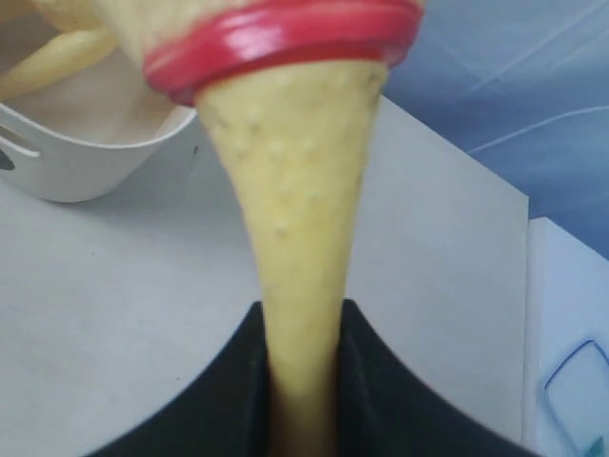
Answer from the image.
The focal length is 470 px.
**What's the 3D distance point (583, 322) to point (117, 385), in centimeters?**
From point (583, 322) to point (117, 385) it is 57.5 centimetres.

**dist point (240, 75) to point (157, 363), in centimeters?**
The segment joining point (240, 75) and point (157, 363) has a length of 31.1 centimetres.

**What's nearer the camera in this picture, point (345, 377) or point (157, 363)?**
In this photo, of point (345, 377) and point (157, 363), the one closer to the camera is point (345, 377).

